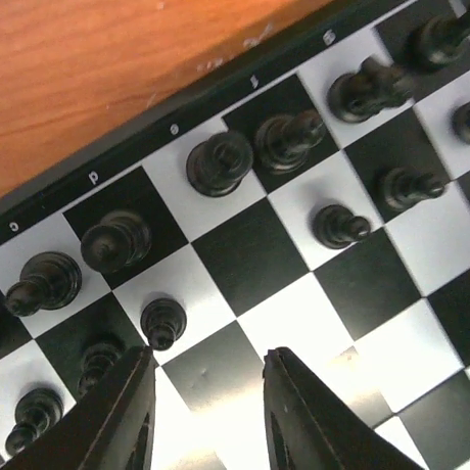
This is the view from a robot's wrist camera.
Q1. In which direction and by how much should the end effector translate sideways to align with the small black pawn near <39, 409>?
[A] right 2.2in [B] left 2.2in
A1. B

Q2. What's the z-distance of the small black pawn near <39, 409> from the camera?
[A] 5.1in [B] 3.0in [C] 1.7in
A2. A

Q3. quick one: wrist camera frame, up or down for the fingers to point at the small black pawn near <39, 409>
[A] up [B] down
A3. B

